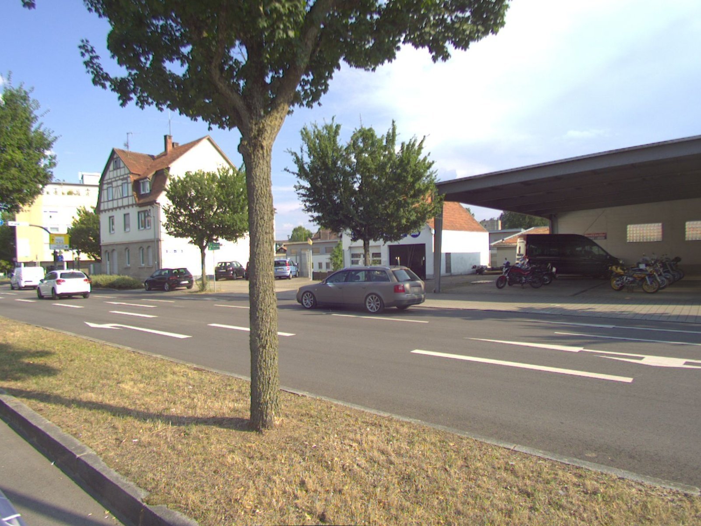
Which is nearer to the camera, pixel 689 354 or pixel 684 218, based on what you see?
pixel 689 354

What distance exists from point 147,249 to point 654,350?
117 feet

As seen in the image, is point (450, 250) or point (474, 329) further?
point (450, 250)

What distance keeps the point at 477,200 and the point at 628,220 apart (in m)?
16.6

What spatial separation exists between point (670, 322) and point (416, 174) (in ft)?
30.5

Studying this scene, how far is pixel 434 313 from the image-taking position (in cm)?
1363

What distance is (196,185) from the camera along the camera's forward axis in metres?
23.6

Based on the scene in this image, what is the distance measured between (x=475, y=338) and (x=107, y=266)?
40545mm

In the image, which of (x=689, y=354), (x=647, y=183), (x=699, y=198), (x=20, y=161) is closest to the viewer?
(x=689, y=354)

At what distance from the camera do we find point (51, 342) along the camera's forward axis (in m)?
7.84

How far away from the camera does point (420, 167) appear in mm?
16442

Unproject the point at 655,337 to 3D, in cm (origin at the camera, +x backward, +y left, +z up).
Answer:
(-874, -580, -139)

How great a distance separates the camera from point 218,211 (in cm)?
2482

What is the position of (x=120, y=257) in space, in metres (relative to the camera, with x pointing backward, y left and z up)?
(-38.05, 20.70, 0.46)

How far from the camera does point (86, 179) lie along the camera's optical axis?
236ft

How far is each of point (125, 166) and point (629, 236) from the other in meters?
40.1

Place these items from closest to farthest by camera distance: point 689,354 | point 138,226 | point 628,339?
point 689,354, point 628,339, point 138,226

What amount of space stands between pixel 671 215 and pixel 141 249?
39794mm

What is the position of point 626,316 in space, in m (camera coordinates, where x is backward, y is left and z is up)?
(-12.13, -7.32, -1.39)

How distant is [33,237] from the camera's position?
203ft

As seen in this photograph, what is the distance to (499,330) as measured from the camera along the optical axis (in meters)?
9.96

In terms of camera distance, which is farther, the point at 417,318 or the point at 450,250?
the point at 450,250

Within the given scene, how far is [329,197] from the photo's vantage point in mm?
18717
